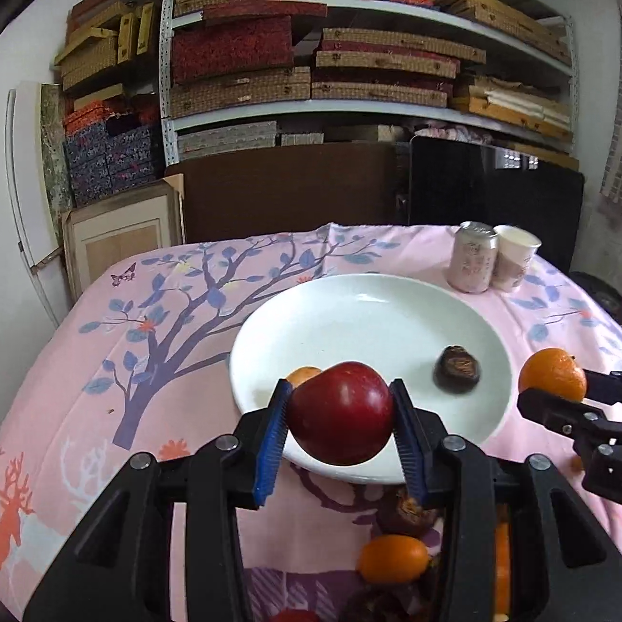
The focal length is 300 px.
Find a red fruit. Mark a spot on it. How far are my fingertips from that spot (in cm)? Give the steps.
Where the fingertips would meet: pixel (338, 391), depth ≈ 13.1 cm
Red fruit: pixel (342, 411), depth ≈ 9.0 cm
Forward = object depth - fingertip depth = 9.0 - 13.1 = -4.1 cm
Right of the fingertips ≈ 0.1 cm
Down from the fingertips ≈ -0.4 cm
Total distance = √(forward² + right² + down²) = √((-4.1)² + 0.1² + (-0.4)²) = 4.1 cm
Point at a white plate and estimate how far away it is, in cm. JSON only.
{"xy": [395, 325], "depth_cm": 32.4}
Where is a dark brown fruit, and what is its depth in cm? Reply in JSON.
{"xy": [456, 370], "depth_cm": 23.7}
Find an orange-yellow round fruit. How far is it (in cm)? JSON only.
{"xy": [549, 370], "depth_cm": 13.0}
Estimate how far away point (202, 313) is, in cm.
34.4
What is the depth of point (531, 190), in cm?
98.9
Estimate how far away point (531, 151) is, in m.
0.951
